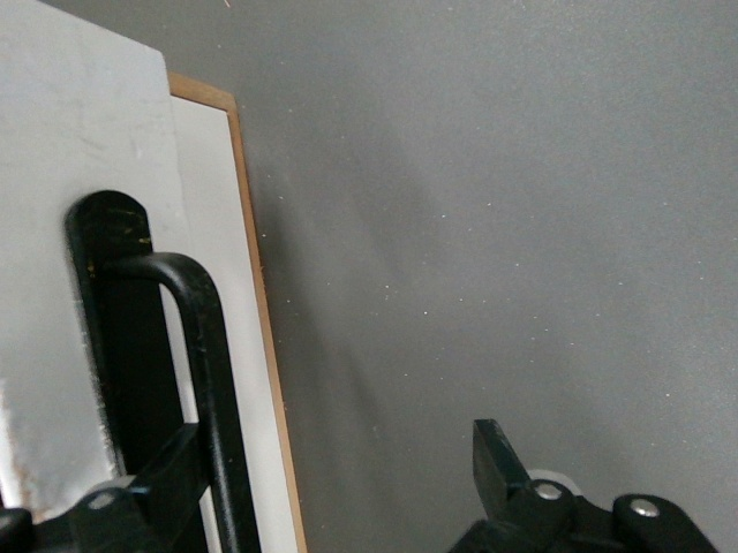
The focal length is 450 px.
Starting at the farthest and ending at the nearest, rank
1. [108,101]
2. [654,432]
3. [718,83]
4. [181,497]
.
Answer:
[654,432], [718,83], [108,101], [181,497]

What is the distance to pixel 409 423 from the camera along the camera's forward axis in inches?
11.67

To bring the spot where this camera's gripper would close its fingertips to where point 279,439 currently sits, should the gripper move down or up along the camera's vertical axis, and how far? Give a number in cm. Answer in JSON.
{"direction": "down", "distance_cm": 5.1}

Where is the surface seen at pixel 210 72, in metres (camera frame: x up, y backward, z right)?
(0.139, -0.293, -0.107)

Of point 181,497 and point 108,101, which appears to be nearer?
point 181,497

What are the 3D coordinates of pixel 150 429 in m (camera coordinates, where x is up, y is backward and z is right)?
(-0.051, -0.154, -0.077)

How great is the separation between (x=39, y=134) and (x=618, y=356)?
27.8 centimetres

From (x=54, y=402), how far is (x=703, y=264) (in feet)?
0.936

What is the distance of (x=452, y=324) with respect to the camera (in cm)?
27.4

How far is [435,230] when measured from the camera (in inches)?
10.52

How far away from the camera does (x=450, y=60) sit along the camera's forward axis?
9.72 inches

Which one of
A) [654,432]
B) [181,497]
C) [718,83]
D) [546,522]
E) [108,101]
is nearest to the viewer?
[546,522]

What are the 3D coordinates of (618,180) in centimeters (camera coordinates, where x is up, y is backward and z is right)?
(5.3, -23.2, 12.9)

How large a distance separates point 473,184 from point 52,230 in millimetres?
200

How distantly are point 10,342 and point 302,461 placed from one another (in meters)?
0.240

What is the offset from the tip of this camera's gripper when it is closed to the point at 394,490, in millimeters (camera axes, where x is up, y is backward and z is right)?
(-83, -145, 26)

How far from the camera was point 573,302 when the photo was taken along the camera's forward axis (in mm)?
250

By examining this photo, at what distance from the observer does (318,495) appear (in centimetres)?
33.1

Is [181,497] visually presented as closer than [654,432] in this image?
Yes

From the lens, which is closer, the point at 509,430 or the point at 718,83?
the point at 718,83

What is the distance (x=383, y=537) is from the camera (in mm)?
319

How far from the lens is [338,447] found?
0.317 metres

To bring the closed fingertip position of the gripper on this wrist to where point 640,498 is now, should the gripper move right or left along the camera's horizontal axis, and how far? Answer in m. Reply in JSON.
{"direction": "right", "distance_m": 0.072}

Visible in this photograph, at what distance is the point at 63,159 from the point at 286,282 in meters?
0.174

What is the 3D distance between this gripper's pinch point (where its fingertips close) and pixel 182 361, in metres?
0.069

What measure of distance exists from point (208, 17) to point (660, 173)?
11.21 inches

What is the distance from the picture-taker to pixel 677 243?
229mm
